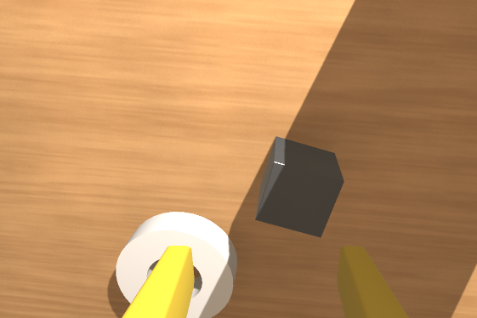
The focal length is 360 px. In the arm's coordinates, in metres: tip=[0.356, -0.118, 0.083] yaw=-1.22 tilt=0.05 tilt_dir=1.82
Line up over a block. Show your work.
Block: pixel (298, 187)
Going straight down, the gripper lands at: (272, 180)
Gap right in the picture ≈ 0.012 m
Gap up in the picture ≈ -0.003 m
Picture right, in the arm's axes = (cos(yaw), sin(yaw)) = (cos(-1.22), sin(-1.22)) = (0.344, -0.939)
Picture up, in the arm's axes = (-sin(yaw), cos(yaw)) = (0.939, 0.344)
Move = gap right × picture right + gap up × picture up = 0.012 × (0.344, -0.939) + (-0.003) × (0.939, 0.344) = (0.001, -0.012) m
Target = tip + move = (0.356, -0.118) + (0.001, -0.012) = (0.357, -0.130) m
Length of the move = √(0.001² + (-0.012)²) = 0.012 m
Already lined up (within 0.02 m)? 0.012 < 0.02, so yes
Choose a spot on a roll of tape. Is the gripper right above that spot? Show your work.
Roll of tape: pixel (206, 257)
Going straight down, the gripper lands at: (272, 180)
Gap right in the picture ≈ -0.036 m
Gap up in the picture ≈ -0.056 m
Picture right, in the arm's axes = (cos(yaw), sin(yaw)) = (cos(-1.22), sin(-1.22)) = (0.344, -0.939)
Picture up, in the arm's axes = (-sin(yaw), cos(yaw)) = (0.939, 0.344)
Move = gap right × picture right + gap up × picture up = -0.036 × (0.344, -0.939) + (-0.056) × (0.939, 0.344) = (-0.065, 0.015) m
Target = tip + move = (0.356, -0.118) + (-0.065, 0.015) = (0.291, -0.103) m
Length of the move = √((-0.065)² + 0.015²) = 0.067 m
Lined up (within 0.02 m)? 0.067 ≥ 0.02, so no
